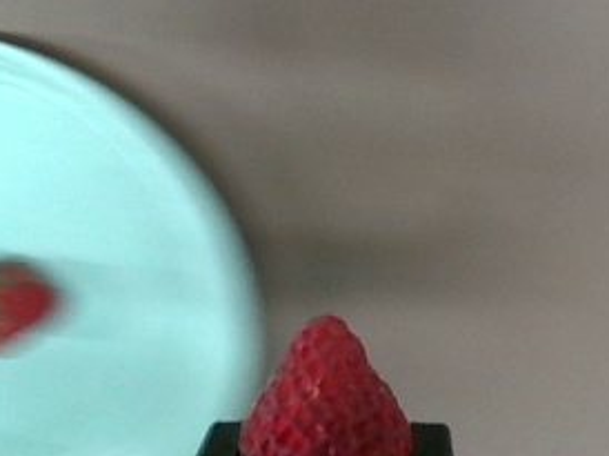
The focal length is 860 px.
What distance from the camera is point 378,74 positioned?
27.6 centimetres

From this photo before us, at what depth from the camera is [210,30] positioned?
27.5 centimetres

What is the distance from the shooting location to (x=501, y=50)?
0.269m

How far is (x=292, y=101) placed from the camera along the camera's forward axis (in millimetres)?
282

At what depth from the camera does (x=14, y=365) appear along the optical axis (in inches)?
12.98

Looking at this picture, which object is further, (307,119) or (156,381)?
(156,381)

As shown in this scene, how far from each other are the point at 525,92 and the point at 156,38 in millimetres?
121

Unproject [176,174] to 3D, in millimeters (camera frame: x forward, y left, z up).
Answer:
(285, 41, 18)

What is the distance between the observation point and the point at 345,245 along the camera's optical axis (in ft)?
0.993

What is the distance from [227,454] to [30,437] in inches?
8.41

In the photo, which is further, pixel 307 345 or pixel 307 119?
pixel 307 119

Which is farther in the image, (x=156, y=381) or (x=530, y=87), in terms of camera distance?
(x=156, y=381)

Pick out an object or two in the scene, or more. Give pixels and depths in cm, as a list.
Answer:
- small red strawberry [323, 434]: 14.7 cm
- round pale mint-green plate [107, 185]: 29.5 cm

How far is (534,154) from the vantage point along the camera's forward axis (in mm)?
283

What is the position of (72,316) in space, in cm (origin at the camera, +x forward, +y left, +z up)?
(31.9, 8.2, -3.1)

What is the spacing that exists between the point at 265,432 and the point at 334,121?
151 millimetres

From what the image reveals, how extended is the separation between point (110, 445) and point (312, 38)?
173mm

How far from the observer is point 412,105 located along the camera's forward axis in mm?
279
